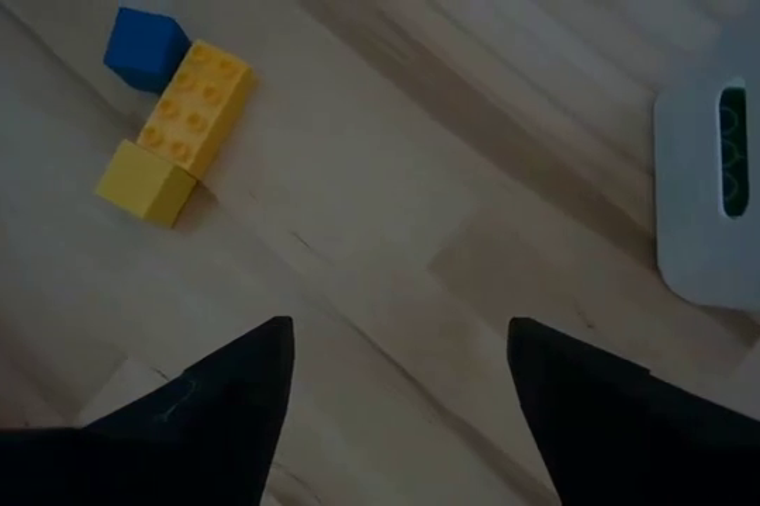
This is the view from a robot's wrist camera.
The remaining forward travel before the fingers are even with the yellow block at (199, 107) is 14.4 cm.
The remaining forward travel before the fingers are even with the blue cube is 15.0 cm.
The TCP, moving up or down in the tool frame to center on the blue cube, needs to go 7.6 cm up.
The left/right gap between the gripper fingers and the yellow block at (199, 107) measures 9.3 cm to the left.
Measured left/right from the fingertips, the blue cube sits 11.6 cm to the left.
